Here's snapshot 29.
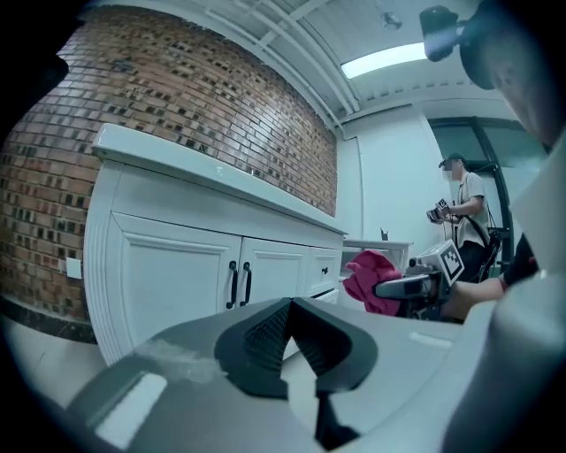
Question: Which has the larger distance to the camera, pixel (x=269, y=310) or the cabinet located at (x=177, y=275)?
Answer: The cabinet located at (x=177, y=275)

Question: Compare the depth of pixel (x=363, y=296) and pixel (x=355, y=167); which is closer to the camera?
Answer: Pixel (x=363, y=296)

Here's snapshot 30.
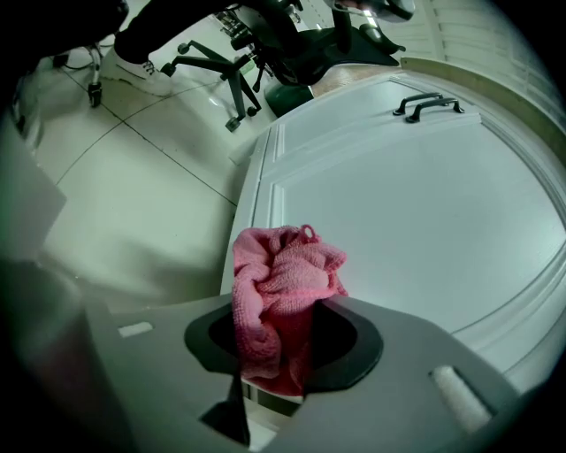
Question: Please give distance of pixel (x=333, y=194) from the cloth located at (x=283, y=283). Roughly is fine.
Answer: 0.11 m

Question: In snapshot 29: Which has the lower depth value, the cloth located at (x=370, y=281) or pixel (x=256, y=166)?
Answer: The cloth located at (x=370, y=281)

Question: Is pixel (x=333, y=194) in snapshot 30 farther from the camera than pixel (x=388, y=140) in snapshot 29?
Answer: No

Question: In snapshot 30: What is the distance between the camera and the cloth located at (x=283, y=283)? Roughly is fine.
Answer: 0.06 m

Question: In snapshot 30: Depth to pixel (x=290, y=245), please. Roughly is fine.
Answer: 0.08 m

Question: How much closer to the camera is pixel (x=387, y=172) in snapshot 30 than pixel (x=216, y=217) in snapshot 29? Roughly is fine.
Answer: 0.17 m

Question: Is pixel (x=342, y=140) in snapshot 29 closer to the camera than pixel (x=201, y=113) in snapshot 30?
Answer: No

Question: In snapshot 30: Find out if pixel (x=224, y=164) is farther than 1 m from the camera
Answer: No

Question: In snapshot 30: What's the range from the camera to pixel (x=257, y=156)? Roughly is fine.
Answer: 0.31 m

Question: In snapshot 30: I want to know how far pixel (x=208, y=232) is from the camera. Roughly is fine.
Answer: 0.33 m

